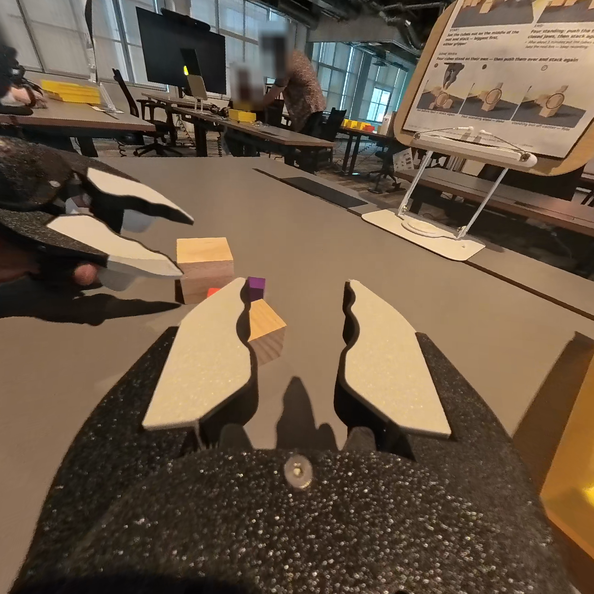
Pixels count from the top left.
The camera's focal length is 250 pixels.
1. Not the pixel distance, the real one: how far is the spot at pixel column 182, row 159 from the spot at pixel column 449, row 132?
69.6 cm.
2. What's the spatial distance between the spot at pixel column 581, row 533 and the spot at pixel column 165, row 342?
25.4 cm.
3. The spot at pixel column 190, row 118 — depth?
346.1 cm.
